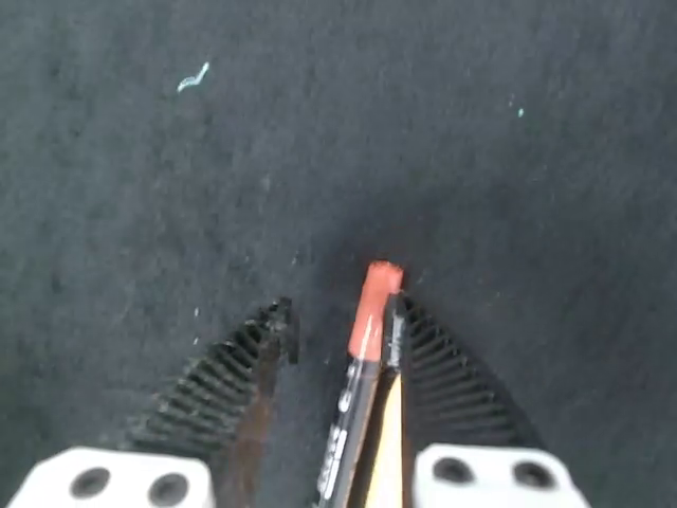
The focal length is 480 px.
1. Can you tell how far pixel (105, 33) is from the camera? A rough figure will do.
About 114 mm
2. What's the depth to pixel (504, 239)? A rough figure will do.
About 130 mm
3. Can you tell how far pixel (420, 365) is from the camera? A rough figure will do.
About 103 mm
4. Distance, pixel (477, 56) to pixel (39, 447)? A rough figure will do.
About 173 mm
5. Tell me the distance from the viewpoint to pixel (382, 135). A rough figure will do.
About 121 mm
